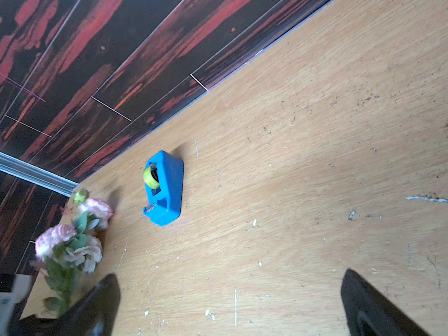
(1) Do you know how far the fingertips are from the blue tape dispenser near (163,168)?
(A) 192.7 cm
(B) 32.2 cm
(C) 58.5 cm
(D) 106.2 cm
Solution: B
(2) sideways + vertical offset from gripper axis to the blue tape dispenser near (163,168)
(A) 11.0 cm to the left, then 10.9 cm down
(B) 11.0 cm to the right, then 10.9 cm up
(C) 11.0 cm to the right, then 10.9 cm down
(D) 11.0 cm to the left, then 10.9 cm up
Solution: A
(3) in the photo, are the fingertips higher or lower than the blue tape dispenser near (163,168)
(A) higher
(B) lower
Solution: B
